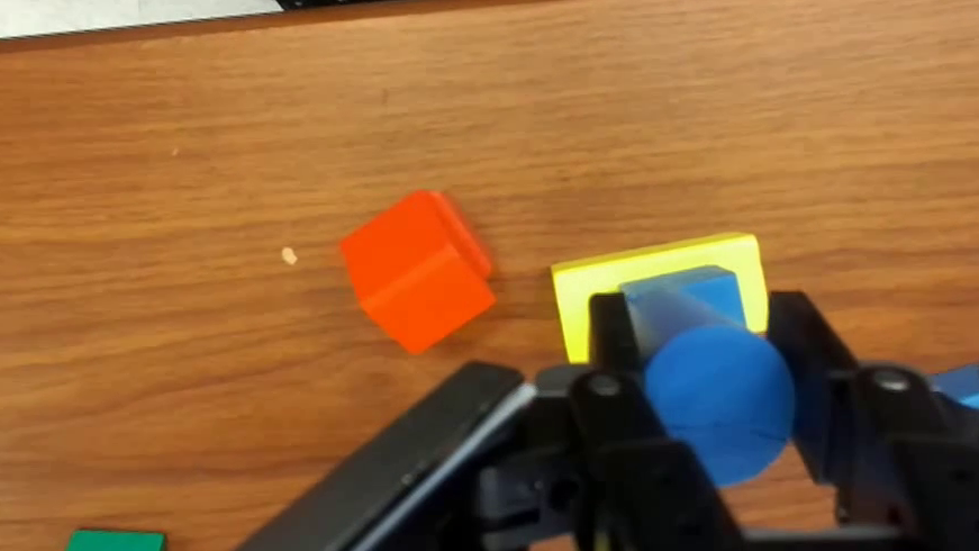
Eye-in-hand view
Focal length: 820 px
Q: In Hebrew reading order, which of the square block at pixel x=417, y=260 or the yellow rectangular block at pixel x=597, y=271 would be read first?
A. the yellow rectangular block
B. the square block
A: A
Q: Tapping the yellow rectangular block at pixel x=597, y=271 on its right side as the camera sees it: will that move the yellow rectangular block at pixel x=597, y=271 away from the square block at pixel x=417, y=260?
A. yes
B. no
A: B
